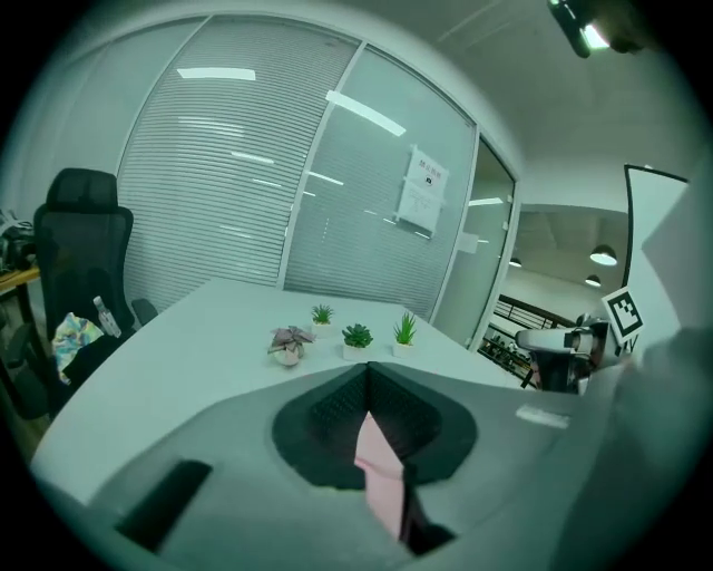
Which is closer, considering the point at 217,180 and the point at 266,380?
the point at 266,380

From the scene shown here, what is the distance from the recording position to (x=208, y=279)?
2.100 ft

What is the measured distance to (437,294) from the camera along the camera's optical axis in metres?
1.229

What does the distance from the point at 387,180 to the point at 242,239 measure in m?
0.805

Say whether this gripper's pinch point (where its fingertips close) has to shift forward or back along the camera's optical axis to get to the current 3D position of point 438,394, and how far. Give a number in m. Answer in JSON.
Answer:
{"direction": "back", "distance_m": 0.047}

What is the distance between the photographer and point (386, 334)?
1.899ft

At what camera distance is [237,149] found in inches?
21.21

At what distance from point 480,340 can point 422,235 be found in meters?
1.616

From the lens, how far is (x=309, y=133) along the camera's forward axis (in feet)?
2.074

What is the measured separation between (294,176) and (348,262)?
0.504m

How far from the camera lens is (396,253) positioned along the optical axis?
993 millimetres

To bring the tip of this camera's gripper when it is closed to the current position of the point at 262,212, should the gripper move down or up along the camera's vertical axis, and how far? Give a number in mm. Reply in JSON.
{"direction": "up", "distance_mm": 372}

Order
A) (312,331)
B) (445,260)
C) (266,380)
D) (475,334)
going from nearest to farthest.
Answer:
(266,380), (312,331), (445,260), (475,334)

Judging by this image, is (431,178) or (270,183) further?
(431,178)

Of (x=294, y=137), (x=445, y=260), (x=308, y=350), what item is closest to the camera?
(x=308, y=350)

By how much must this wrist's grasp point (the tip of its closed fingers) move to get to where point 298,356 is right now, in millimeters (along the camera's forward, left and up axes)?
(191, 132, -92)

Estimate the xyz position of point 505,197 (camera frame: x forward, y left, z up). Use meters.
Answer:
(1.431, -1.622, 0.951)

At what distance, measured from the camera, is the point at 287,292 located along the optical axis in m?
0.738

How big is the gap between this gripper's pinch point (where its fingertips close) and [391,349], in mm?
413

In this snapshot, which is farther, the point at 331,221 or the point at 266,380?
the point at 331,221

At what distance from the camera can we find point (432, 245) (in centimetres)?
108.6

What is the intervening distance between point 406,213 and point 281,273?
2.507ft

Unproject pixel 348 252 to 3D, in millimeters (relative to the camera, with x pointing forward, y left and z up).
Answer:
(882, 70, 157)

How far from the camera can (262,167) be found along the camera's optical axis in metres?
0.611

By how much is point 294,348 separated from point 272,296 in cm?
43.2

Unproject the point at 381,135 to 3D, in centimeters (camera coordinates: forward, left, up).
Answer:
(75.8, -11.2, 81.9)

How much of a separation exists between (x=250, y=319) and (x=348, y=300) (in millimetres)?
485
